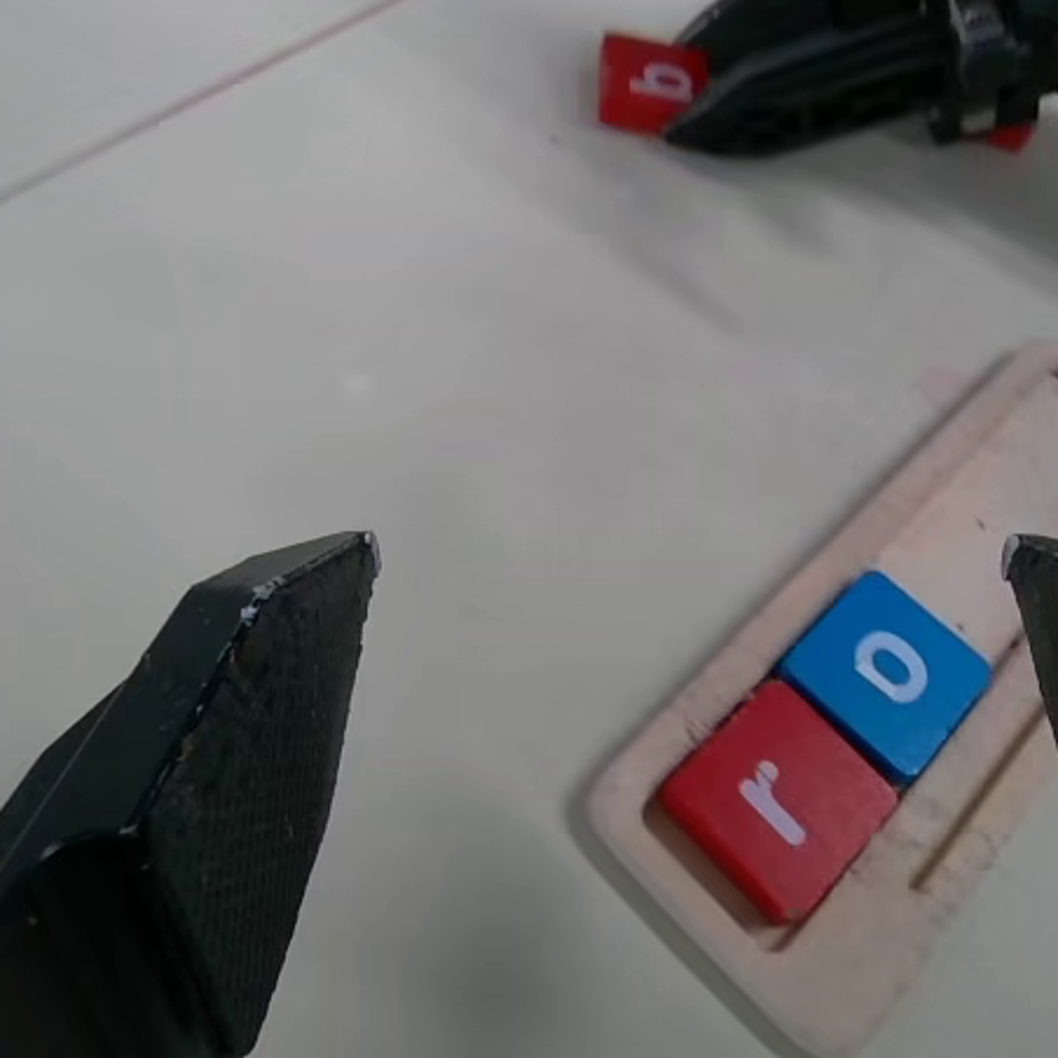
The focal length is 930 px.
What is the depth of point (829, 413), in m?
0.207
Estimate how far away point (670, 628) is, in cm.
17.6
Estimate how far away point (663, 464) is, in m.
0.193
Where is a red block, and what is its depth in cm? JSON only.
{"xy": [778, 799], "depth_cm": 15.7}
